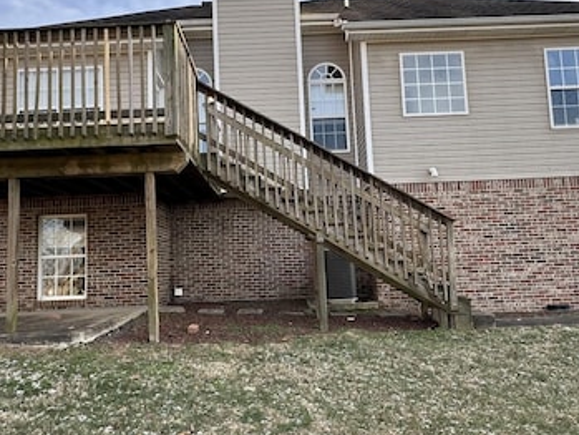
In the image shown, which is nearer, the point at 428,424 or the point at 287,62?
the point at 428,424

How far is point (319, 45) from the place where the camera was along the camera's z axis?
11.0m

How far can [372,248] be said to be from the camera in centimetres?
762

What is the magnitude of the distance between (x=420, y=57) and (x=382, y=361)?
21.7 ft

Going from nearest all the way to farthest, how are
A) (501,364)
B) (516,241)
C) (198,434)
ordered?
(198,434) < (501,364) < (516,241)

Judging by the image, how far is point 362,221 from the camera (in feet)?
24.9

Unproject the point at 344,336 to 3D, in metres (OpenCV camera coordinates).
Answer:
(0.73, 1.59, 7.03)

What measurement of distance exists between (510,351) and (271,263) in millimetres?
5146

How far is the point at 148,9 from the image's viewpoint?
14.0 metres

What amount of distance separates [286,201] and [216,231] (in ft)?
10.9

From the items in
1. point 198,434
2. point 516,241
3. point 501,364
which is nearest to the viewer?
point 198,434

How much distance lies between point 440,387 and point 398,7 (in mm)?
9638

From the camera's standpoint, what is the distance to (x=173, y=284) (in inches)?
415

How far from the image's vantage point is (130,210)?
10148mm

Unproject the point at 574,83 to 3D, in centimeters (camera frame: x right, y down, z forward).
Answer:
(557, -261, 1034)

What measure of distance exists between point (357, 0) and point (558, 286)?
29.1 ft

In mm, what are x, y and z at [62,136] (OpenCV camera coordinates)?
(-2754, -974, 6271)

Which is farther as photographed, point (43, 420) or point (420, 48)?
point (420, 48)

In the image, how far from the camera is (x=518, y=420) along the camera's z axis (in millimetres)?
4418

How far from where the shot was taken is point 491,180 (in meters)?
9.99

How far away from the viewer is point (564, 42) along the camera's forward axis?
10.3 m

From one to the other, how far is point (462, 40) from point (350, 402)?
8.07 meters

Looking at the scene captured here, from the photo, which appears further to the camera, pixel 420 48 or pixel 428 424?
pixel 420 48
